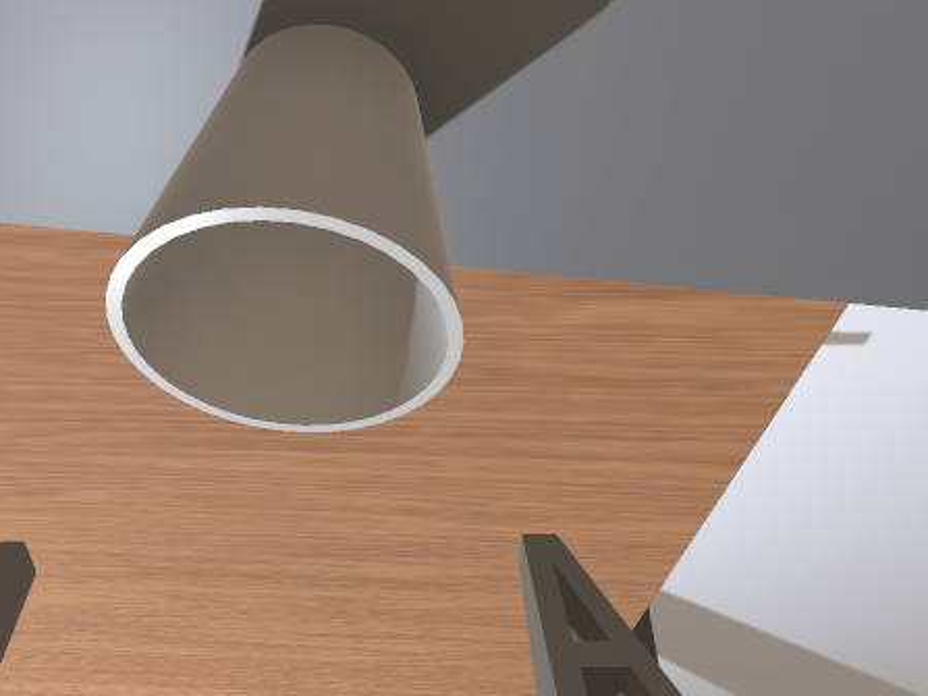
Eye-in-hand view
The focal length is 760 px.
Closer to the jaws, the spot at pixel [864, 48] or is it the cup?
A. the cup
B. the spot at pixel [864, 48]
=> A. the cup
